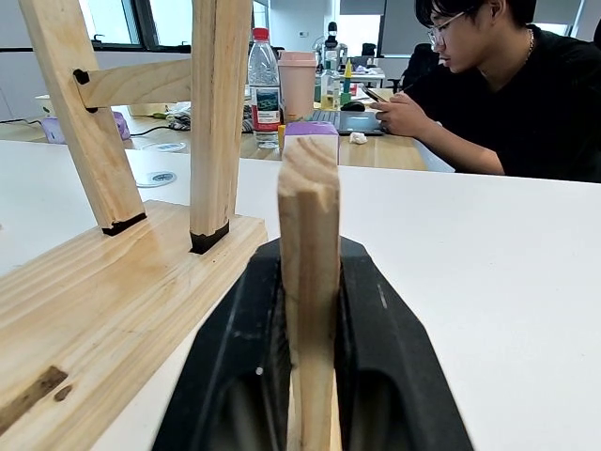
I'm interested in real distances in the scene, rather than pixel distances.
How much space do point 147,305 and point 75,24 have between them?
20.7cm

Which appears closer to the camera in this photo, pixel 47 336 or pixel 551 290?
pixel 47 336

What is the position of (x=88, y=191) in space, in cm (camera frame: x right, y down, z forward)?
(-18.0, -3.4, 23.5)

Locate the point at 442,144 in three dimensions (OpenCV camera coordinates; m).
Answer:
(0.330, -0.216, 0.699)

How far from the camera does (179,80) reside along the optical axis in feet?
0.602

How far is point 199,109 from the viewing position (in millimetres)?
174

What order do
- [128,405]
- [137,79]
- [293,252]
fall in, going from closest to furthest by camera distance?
[293,252] < [128,405] < [137,79]

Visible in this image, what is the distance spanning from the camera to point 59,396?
0.128m

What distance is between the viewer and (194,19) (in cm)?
15.3

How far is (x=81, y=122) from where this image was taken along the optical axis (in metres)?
0.215

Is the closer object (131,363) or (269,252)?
(269,252)

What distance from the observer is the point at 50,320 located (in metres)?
0.162

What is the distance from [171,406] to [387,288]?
50mm

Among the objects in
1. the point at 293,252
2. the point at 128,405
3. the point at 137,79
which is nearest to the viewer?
the point at 293,252

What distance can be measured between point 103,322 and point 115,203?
12.1 cm

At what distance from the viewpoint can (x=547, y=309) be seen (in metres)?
0.201

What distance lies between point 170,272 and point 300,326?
0.162 metres

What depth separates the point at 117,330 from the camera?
160 millimetres

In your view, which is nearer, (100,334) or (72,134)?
(100,334)

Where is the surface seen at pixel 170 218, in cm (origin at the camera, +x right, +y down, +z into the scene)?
(-12.5, -1.3, 26.1)

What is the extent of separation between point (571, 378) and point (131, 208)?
0.337m

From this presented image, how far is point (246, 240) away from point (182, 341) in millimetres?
92

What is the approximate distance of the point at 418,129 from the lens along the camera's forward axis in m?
0.726
